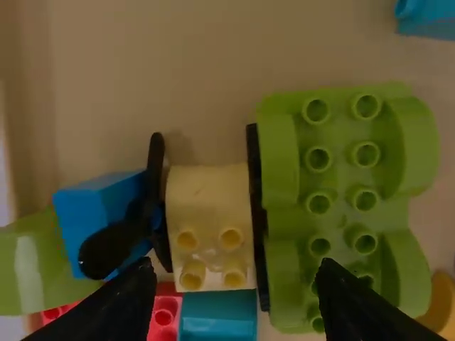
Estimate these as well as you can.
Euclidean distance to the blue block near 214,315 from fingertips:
3.1 cm
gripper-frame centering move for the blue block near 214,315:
0.8 cm left; 2.9 cm down
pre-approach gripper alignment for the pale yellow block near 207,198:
1.0 cm left; 2.1 cm up
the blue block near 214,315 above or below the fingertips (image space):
below
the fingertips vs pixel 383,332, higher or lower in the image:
higher
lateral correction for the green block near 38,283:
left
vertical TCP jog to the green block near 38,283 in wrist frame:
0.6 cm down
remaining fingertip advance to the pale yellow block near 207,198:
1.5 cm
